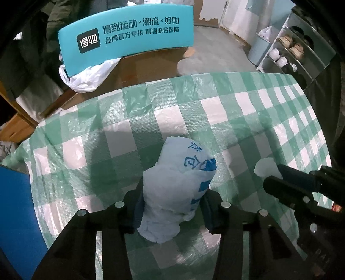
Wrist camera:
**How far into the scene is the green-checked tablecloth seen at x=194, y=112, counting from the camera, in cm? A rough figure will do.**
15 centimetres

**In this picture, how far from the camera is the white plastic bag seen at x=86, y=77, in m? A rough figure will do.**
0.23 metres

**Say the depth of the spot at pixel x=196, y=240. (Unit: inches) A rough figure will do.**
5 inches

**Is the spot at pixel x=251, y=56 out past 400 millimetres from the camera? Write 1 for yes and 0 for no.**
1

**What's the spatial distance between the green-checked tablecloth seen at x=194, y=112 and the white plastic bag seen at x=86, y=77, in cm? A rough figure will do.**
27 centimetres

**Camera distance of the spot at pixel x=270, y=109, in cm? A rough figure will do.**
18 centimetres

